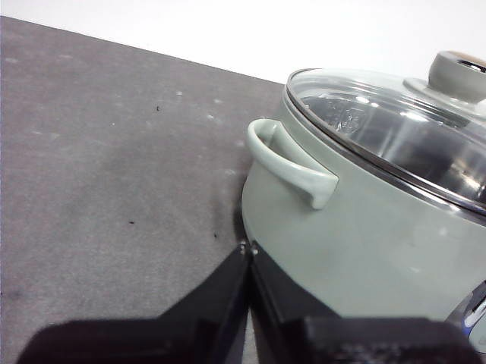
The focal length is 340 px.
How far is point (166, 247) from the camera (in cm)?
28.4
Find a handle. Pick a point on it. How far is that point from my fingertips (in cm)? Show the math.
Where the fingertips would meet: pixel (248, 251), depth ≈ 13.3 cm
Handle: pixel (307, 176), depth ≈ 20.1 cm
Ahead = object depth − fingertip depth = 20.1 − 13.3 = 6.8 cm
Right of the fingertips ≈ 3.5 cm
Down from the fingertips ≈ -3.0 cm
Straight-line distance = √(ahead² + right² + down²) = √(6.8² + 3.5² + (-3.0)²) = 8.2 cm
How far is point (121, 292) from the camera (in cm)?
23.9
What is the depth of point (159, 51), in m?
0.735
